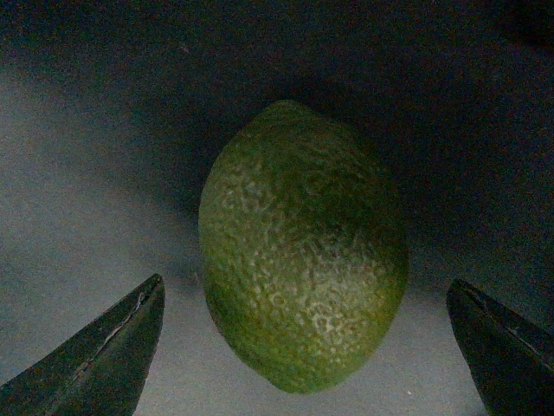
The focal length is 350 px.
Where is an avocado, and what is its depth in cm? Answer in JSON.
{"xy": [303, 250], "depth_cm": 7.8}
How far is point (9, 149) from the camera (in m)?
0.121
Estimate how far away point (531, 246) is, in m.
0.144
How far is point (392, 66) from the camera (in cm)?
13.6
